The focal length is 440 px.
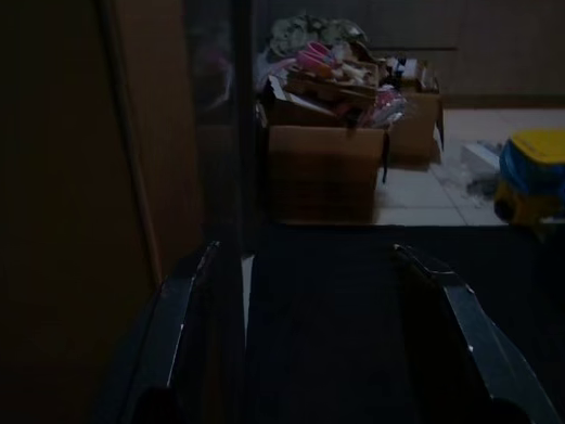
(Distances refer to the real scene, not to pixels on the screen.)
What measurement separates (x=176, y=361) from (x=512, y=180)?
164.6 centimetres

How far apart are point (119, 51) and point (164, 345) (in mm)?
281

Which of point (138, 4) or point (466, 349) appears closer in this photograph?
point (466, 349)

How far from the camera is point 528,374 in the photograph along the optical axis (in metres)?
0.072

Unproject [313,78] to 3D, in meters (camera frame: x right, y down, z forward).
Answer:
(0.099, -0.422, 1.400)

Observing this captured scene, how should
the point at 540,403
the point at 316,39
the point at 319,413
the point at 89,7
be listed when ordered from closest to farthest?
1. the point at 540,403
2. the point at 89,7
3. the point at 319,413
4. the point at 316,39

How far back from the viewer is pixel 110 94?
31.6cm

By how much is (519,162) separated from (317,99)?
697 mm

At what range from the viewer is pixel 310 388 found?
101.4 centimetres

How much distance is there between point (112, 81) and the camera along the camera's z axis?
0.311m

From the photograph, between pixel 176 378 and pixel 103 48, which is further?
pixel 103 48

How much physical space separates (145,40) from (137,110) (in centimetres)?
5.0

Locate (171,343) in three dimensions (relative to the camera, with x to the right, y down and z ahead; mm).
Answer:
(-19, 22, 74)

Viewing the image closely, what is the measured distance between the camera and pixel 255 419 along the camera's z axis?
956 mm

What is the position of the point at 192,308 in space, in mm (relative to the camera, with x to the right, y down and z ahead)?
(-17, 18, 83)

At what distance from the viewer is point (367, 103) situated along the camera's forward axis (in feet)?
4.687

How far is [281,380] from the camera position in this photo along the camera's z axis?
1032 millimetres

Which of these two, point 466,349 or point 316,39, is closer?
point 466,349

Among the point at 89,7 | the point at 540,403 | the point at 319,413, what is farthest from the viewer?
the point at 319,413

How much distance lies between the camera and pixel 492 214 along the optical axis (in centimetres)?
160.4

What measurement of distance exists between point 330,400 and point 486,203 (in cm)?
103.6

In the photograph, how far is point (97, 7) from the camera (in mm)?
284

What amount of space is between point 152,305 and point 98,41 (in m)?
0.271
